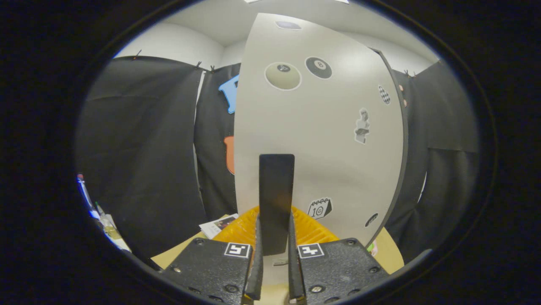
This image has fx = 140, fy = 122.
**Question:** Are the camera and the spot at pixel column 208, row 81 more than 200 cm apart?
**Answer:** No.

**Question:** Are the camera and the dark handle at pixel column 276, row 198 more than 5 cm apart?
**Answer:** Yes.

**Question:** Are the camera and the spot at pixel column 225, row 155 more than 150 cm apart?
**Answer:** No.

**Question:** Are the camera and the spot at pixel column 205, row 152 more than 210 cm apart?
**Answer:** No.

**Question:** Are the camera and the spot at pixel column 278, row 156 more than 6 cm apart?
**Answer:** Yes.

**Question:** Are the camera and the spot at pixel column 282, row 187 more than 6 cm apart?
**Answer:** Yes.

